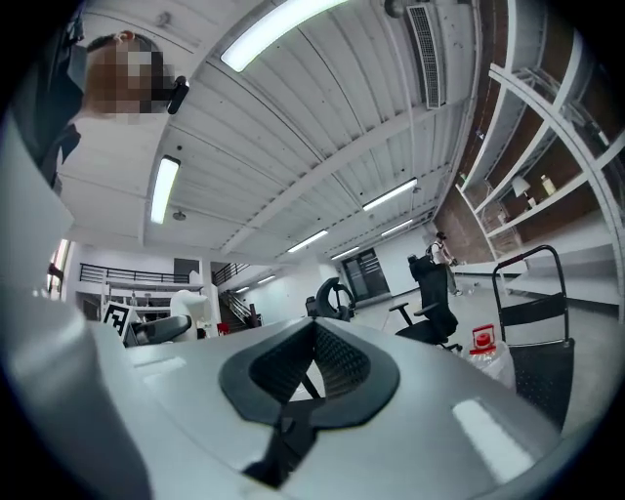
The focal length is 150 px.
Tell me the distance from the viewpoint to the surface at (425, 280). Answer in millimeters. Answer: 1331 mm, roughly.
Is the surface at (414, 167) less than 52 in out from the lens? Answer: nope
